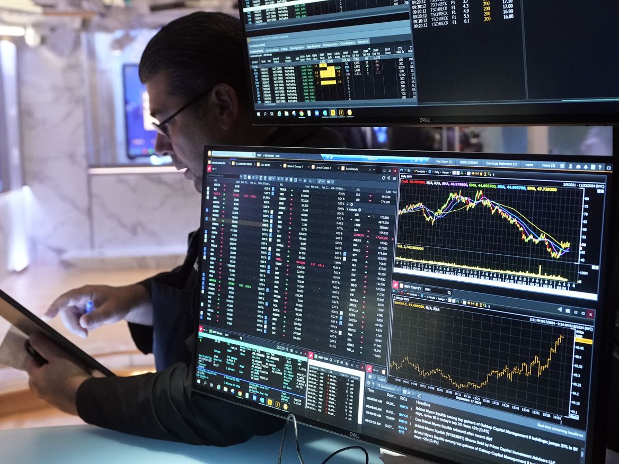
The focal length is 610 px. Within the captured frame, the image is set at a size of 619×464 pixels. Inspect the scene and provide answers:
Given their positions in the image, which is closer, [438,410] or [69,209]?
[438,410]

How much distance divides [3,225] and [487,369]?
519cm

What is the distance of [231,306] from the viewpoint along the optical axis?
0.91 m

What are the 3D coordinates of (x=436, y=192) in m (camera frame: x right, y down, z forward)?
(0.15, -0.05, 0.74)

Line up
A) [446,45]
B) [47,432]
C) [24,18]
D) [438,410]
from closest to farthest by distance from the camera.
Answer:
[438,410] → [446,45] → [47,432] → [24,18]

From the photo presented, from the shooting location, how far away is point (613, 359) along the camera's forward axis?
84cm

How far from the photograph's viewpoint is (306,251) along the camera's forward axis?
33.2 inches

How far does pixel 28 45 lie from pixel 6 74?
414 mm

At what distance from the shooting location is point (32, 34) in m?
5.45

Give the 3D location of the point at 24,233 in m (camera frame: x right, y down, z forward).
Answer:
(-2.69, 0.01, 5.72)

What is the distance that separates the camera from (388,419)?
767mm

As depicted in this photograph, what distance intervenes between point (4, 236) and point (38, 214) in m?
0.78

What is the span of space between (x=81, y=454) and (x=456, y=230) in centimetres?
69

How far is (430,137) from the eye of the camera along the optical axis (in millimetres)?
3822

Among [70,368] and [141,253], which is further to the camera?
[141,253]

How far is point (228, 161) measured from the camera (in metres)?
0.92

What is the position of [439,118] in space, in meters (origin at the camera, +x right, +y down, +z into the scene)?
(0.20, -0.17, 0.92)

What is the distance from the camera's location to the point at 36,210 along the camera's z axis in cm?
585

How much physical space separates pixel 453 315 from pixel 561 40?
38 centimetres

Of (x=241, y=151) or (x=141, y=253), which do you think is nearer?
(x=241, y=151)

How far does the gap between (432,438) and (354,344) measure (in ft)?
0.49

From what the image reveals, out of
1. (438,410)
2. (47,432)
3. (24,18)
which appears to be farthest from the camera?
(24,18)

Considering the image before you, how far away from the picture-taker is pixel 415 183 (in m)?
0.75
